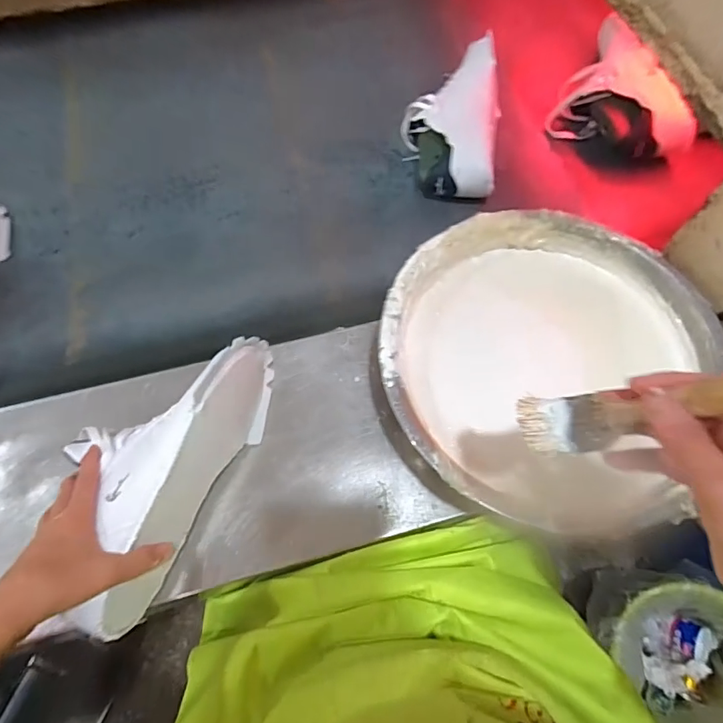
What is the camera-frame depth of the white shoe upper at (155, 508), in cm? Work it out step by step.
Edge pixels: (242, 337), (42, 635)
Real size across the view ~ 33.7 cm
Size in the image = sqrt((242 - 42)**2 + (635 - 337)**2) = 359 px
Focal length ~ 480 px
Depth = focal length * real size / size in the image = 480 * 33.7 / 359 = 45.1 cm
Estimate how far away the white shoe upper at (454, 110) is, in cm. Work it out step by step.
Edge pixels: (487, 32), (482, 199)
Real size across the view ~ 24.6 cm
Size in the image = sqrt((487 - 482)**2 + (199 - 32)**2) = 167 px
Depth = focal length * real size / size in the image = 480 * 24.6 / 167 = 70.7 cm
